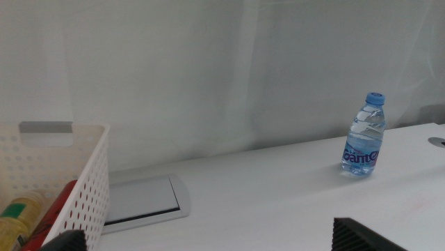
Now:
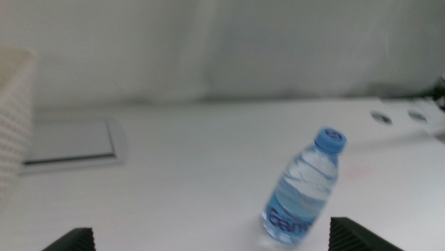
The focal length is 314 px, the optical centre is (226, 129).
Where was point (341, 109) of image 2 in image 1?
[393, 137]
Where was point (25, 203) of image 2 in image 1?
out of view
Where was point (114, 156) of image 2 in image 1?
[179, 209]
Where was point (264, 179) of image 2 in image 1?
[324, 217]
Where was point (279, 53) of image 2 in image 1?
[320, 93]
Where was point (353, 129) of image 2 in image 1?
[411, 156]
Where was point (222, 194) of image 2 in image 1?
[285, 236]
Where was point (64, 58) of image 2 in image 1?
[130, 127]
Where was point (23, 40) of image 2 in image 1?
[97, 118]
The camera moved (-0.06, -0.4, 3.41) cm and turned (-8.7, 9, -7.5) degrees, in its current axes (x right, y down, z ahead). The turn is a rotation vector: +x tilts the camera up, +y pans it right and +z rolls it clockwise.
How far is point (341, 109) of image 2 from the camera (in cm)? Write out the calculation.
Match in image 1: (393, 137)
Lens distortion: small
Without the rotation = (393, 137) rotated by (8.7, -9, 7.5) degrees = (335, 108)
Shift in x = 335 - 341 = -6 px, too small to triangulate
Depth ≈ 65.3 cm
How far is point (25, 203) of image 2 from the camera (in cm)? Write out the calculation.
Match in image 1: out of view, so can't triangulate
Depth ≈ 37.6 cm
